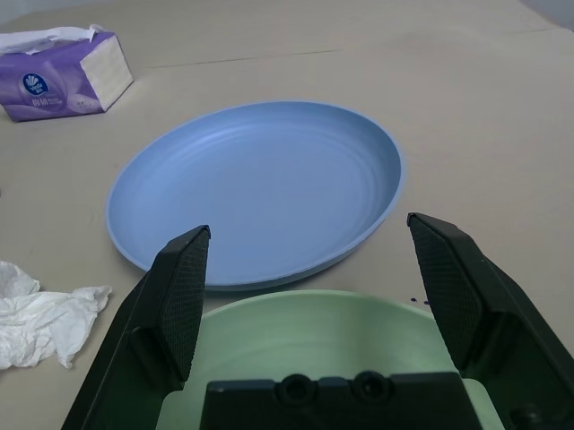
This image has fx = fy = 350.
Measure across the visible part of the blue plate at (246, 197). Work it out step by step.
Actual span ≈ 18.7 cm
Edges: (106, 221), (404, 171)
Apparent span = √((404 − 106)² + (221 − 171)²) = 302 px
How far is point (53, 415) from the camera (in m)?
0.15
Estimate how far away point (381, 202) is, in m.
0.22
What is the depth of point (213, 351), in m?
0.17
